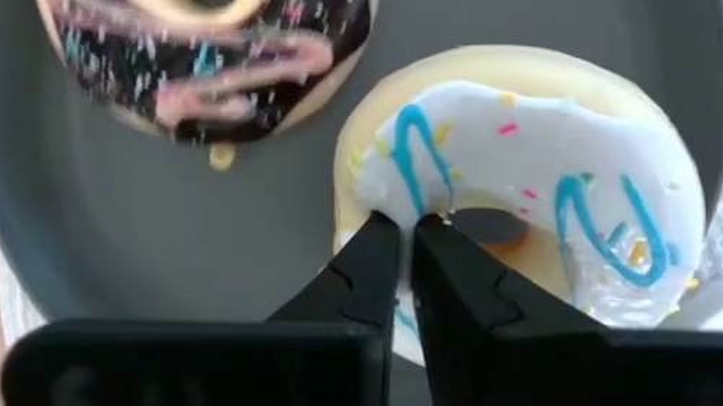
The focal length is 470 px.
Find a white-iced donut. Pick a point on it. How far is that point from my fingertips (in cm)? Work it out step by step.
Where the fingertips would meet: pixel (394, 232), depth ≈ 11.0 cm
White-iced donut: pixel (509, 129), depth ≈ 9.6 cm
Ahead = object depth − fingertip depth = 9.6 − 11.0 = -1.4 cm
Right of the fingertips ≈ 2.2 cm
Down from the fingertips ≈ -2.3 cm
Straight-line distance = √(ahead² + right² + down²) = √((-1.4)² + 2.2² + (-2.3)²) = 3.5 cm
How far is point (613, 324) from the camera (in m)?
0.108
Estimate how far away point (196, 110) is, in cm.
11.2
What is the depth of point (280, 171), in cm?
13.9
